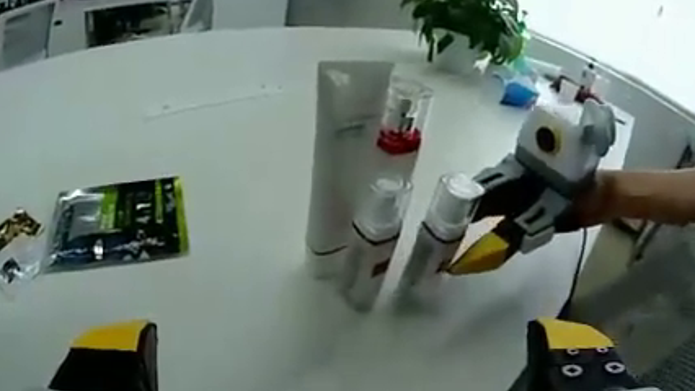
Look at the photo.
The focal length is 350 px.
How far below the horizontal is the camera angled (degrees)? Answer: approx. 37 degrees
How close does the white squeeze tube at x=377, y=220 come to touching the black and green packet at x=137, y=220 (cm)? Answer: approx. 14.3 cm
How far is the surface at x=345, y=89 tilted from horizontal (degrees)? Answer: approx. 84 degrees
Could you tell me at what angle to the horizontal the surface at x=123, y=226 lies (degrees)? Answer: approx. 1 degree
